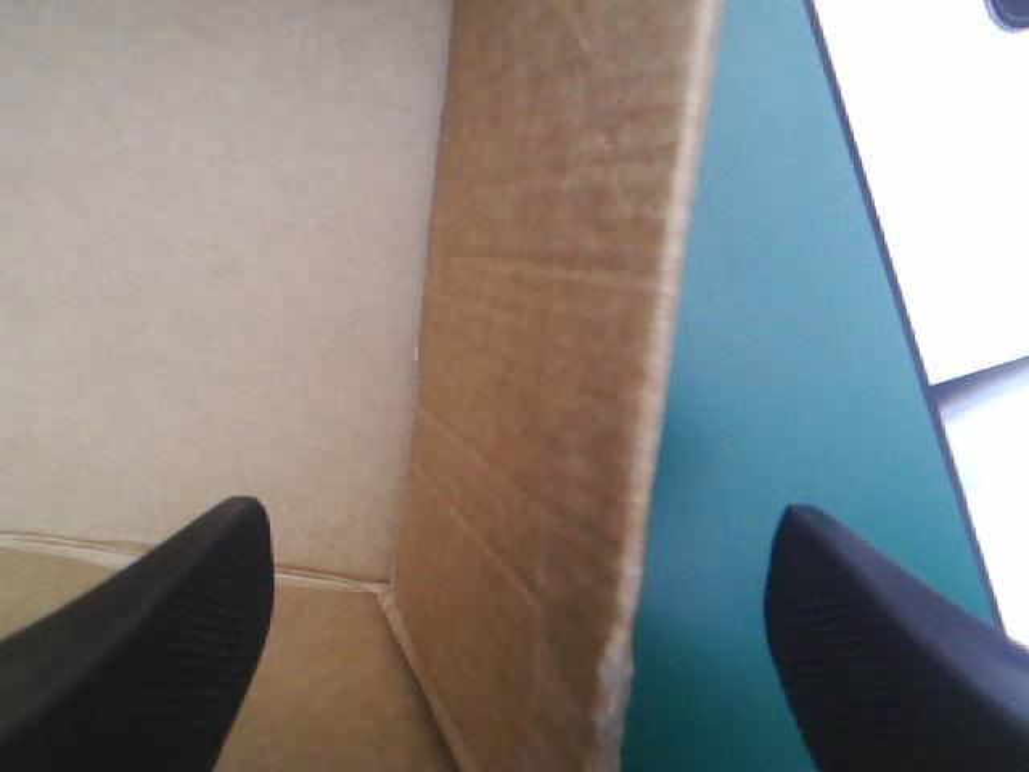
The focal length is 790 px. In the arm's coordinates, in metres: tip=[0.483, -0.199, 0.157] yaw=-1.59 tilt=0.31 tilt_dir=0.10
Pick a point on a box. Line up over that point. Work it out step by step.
Box: at (230, 177)
Going straight down, the gripper lands at: (528, 458)
Gap right in the image: about -0.075 m
Gap up in the image: about 0.069 m
Image right, in the arm's axes = (cos(yaw), sin(yaw)) = (cos(-1.59), sin(-1.59)) = (-0.019, -1.000)
Image up, in the arm's axes = (-sin(yaw), cos(yaw)) = (1.000, -0.019)
Move = gap right * image right + gap up * image up = -0.075 * (-0.019, -1.000) + 0.069 * (1.000, -0.019) = (0.070, 0.074) m
New position = tip + move = (0.483, -0.199) + (0.070, 0.074) = (0.553, -0.125) m
Length of the move = sqrt(0.070^2 + 0.074^2) = 0.102 m
Lined up to begin with (within 0.02 m)? 0.102 >= 0.02, so no
